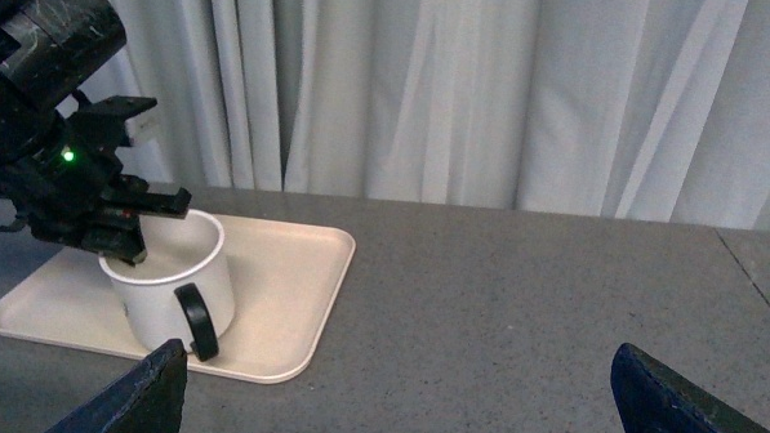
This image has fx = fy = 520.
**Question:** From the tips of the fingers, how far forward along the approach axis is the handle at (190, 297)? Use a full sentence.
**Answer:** For the fingertips to be even with the handle at (190, 297), the arm must advance 22.9 cm.

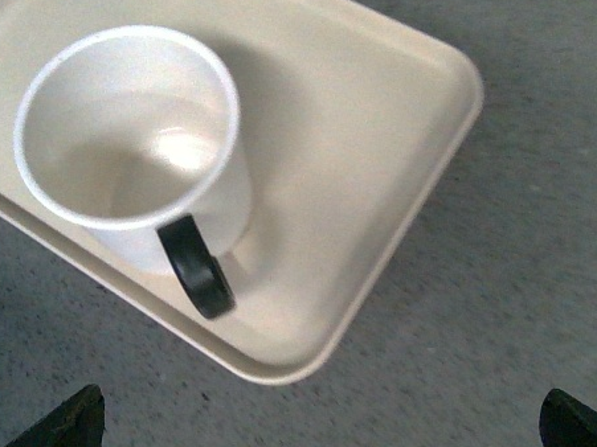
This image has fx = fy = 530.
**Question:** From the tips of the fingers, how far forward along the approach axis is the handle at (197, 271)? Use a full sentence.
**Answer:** For the fingertips to be even with the handle at (197, 271), the arm must advance 10.9 cm.

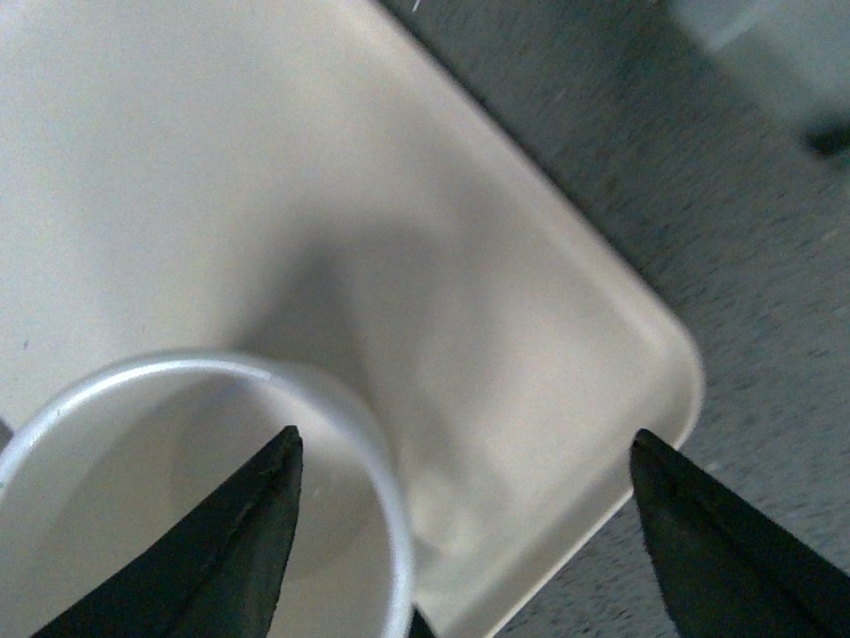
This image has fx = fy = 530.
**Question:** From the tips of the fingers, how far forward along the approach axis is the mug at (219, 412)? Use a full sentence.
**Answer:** For the fingertips to be even with the mug at (219, 412), the arm must advance 7.2 cm.

